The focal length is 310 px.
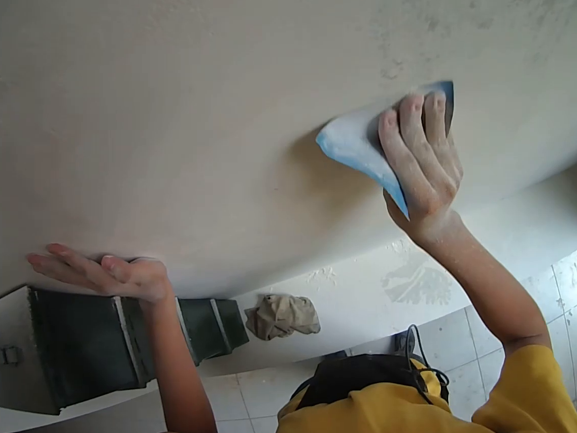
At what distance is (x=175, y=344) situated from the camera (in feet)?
1.16

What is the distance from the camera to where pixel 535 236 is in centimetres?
90.2

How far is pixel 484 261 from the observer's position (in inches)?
11.47

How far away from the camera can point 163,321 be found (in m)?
0.35

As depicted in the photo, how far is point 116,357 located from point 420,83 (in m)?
0.52

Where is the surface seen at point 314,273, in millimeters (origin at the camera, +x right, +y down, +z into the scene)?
(77, 175, 942)

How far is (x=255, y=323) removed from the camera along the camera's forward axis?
0.92 metres

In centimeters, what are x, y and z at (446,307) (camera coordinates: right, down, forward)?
(48.0, 29.0, 85.1)

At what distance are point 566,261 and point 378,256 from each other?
4.266ft

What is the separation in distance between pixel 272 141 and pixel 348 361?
0.40m

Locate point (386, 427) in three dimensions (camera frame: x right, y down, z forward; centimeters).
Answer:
(9.0, 21.1, 24.7)

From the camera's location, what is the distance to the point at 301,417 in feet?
1.15

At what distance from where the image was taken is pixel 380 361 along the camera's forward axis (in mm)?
442

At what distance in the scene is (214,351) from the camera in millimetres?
758

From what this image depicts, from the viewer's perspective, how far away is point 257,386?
1.42 metres

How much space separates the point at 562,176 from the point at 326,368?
103.8cm
